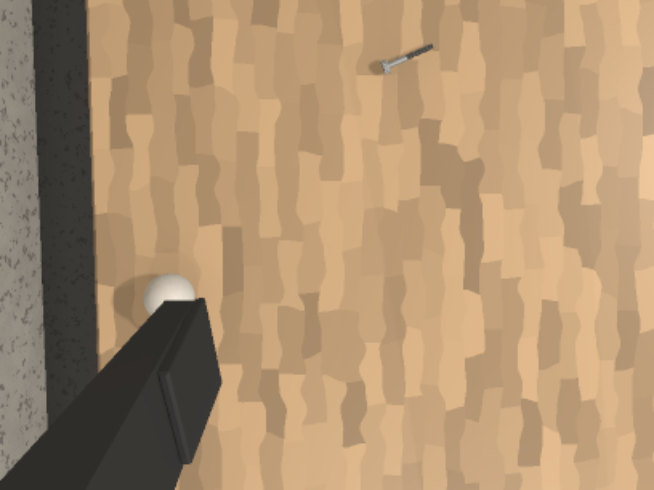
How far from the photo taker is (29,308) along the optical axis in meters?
1.05

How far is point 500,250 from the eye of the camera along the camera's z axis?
35.0cm

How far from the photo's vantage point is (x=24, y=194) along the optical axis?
40.92 inches

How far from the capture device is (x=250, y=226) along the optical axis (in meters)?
0.36

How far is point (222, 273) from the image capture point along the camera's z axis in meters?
0.36

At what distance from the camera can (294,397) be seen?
36.5 centimetres

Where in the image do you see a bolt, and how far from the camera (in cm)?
[404,58], 34.1 cm

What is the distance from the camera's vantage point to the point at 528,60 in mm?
341

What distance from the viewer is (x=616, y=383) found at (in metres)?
0.35

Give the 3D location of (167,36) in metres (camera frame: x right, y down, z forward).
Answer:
(-0.077, -0.104, 0.355)
